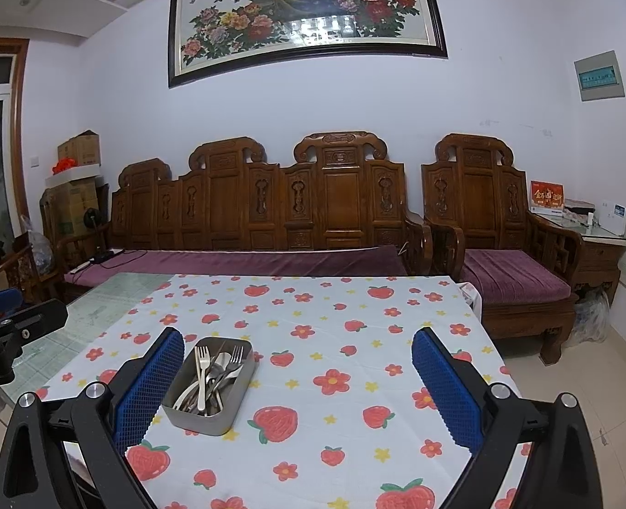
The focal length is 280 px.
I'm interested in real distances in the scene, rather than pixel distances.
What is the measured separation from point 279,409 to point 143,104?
2.15 m

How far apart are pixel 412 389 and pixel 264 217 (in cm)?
133.4

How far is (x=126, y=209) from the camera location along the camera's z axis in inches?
70.21

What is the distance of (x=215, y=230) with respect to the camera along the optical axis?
167.4 cm

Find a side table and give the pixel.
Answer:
[593,237]

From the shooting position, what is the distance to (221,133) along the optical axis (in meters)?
1.60

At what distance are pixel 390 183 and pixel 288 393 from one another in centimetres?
128.9

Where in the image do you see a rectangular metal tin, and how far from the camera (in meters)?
(190, 421), 0.363 meters

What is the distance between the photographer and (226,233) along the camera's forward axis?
166.2 cm

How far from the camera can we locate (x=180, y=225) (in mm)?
1717

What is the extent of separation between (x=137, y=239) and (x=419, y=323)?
6.368 feet

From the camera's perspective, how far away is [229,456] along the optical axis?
1.098 feet

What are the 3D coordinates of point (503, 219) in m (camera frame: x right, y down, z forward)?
(1.113, -0.202, 1.369)

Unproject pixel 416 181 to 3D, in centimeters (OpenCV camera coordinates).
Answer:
(59.7, -41.5, 150.9)

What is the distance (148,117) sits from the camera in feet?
5.33

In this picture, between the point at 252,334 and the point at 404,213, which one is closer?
the point at 252,334

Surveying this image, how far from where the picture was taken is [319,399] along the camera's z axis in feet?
1.49

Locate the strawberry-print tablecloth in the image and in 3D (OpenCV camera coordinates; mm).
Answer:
[346, 310], at (88, 150, 739)

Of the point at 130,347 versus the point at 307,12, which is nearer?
the point at 130,347

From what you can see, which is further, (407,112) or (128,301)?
(407,112)
